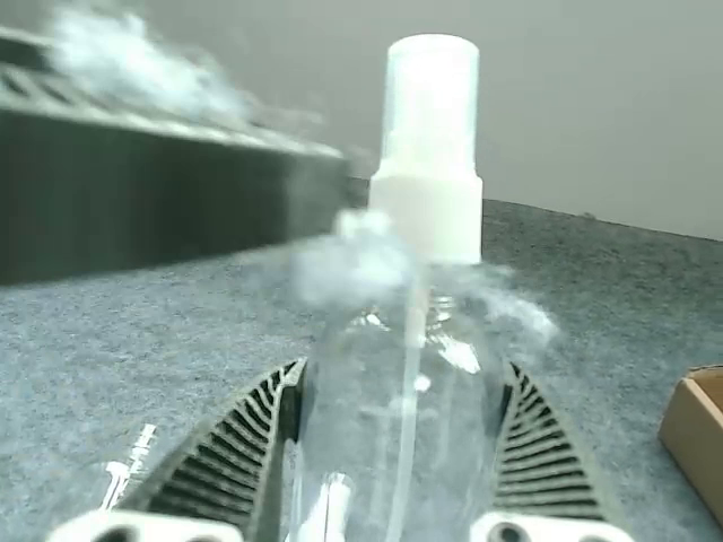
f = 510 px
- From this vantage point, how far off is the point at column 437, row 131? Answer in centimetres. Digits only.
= 10.2
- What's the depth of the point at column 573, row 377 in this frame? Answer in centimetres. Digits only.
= 28.9
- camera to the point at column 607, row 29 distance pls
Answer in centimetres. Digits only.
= 37.0
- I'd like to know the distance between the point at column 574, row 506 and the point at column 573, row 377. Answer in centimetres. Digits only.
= 22.3
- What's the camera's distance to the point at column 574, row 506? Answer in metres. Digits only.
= 0.082
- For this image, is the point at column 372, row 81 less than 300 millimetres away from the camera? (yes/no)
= no
